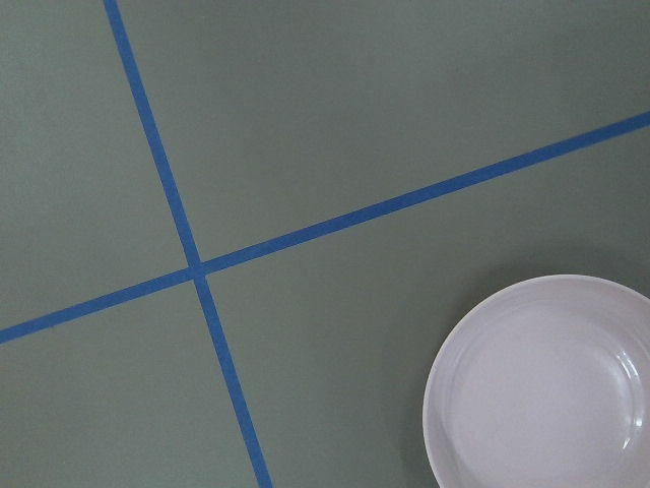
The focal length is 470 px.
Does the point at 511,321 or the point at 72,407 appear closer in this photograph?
the point at 511,321

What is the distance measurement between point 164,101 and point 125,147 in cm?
4.8

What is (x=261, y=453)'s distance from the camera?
1.189 feet

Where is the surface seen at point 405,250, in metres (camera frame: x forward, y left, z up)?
(0.360, -0.062, -0.004)

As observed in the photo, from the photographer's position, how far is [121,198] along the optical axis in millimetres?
370

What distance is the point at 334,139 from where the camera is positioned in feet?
1.19

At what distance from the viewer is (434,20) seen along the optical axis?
361mm

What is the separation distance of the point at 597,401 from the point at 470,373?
0.09 m

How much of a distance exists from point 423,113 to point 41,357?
354 millimetres

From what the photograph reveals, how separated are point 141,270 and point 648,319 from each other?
1.226ft

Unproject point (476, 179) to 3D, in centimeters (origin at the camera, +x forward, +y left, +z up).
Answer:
(35.8, -11.5, 5.1)

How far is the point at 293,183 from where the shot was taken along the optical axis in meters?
0.36

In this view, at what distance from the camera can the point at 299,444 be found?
361 millimetres

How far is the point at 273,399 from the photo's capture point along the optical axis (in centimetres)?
36.3

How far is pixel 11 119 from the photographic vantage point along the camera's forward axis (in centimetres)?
37.6

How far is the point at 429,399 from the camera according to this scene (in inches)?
13.02

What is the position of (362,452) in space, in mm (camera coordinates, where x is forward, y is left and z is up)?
(359, -28, -157)

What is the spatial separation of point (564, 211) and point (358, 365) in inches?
7.63

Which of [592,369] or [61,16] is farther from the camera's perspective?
[61,16]

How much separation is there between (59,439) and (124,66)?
0.979 feet
